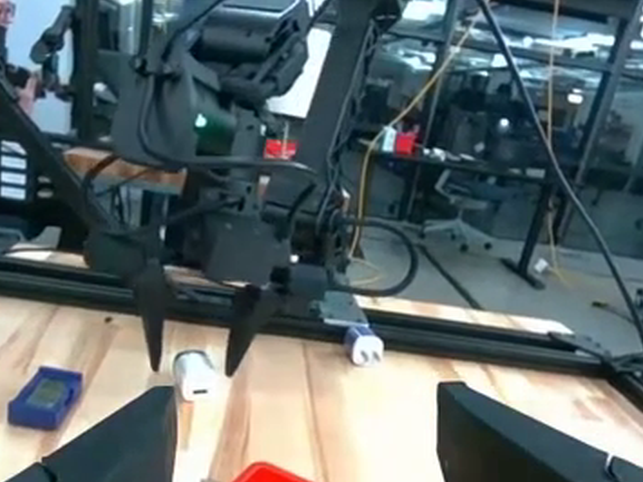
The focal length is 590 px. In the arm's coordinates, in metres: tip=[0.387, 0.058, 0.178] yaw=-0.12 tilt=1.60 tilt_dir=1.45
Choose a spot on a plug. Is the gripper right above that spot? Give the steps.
Plug: pixel (194, 374)
Spot straight below the gripper: below the image
Error right in the image ~ -0.049 m
Error up in the image ~ 0.344 m
Image right, in the arm's axes = (cos(yaw), sin(yaw)) = (cos(-0.12), sin(-0.12)) = (0.993, -0.120)
Image up, in the arm's axes = (-sin(yaw), cos(yaw)) = (0.120, 0.993)
Move = error right * image right + error up * image up = -0.049 * (0.993, -0.120) + 0.344 * (0.120, 0.993) = (-0.007, 0.347) m
Goal = tip + move = (0.387, 0.058) + (-0.007, 0.347) = (0.380, 0.405) m
Distance to move = sqrt((-0.007)**2 + 0.347**2) = 0.347 m
Lined up (within 0.02 m)? 0.347 >= 0.02, so no
